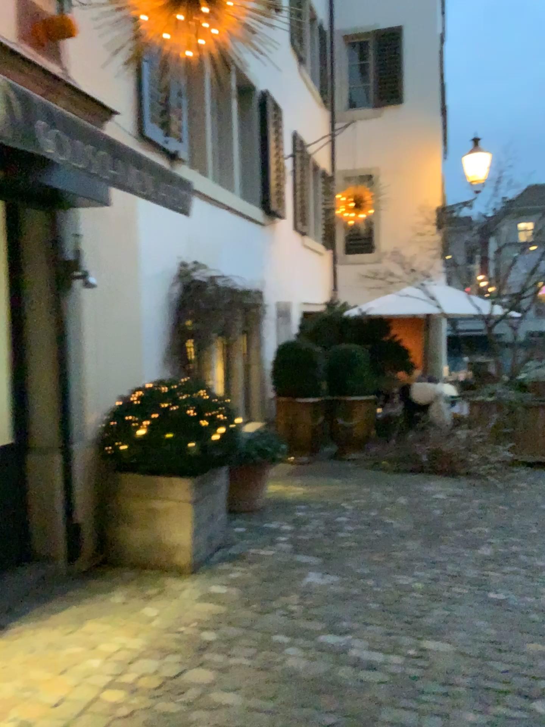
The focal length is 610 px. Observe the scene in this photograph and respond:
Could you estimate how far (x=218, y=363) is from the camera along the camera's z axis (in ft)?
16.0

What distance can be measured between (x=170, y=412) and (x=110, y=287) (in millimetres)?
977

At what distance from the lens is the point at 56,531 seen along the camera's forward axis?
346cm

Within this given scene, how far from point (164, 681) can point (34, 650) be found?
2.03 feet

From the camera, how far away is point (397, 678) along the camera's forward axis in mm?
2451

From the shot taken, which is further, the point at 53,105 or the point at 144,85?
the point at 144,85

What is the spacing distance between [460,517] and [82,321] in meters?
3.23

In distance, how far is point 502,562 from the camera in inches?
149

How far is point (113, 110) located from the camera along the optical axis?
383 cm

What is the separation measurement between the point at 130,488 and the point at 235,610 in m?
1.03

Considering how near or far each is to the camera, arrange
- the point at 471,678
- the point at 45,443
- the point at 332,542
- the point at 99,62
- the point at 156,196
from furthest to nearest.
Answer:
the point at 332,542 > the point at 99,62 > the point at 45,443 > the point at 156,196 > the point at 471,678

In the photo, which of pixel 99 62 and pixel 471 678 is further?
pixel 99 62

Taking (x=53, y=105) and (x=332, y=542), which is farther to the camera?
(x=332, y=542)

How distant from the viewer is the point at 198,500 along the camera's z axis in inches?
146

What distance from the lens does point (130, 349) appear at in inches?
167

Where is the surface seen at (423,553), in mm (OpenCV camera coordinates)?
(986, 1288, 3939)

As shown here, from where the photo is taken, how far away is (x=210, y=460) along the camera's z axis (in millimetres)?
3641

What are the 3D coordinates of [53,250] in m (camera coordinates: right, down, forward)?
(-1.23, -0.60, 3.44)

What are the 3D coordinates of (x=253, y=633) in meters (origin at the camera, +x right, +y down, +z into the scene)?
(-0.09, 1.28, 2.79)

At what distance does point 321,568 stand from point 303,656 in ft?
3.45

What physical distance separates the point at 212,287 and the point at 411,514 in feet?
7.94

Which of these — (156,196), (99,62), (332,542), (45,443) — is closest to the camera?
(156,196)

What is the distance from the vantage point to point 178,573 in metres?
3.51
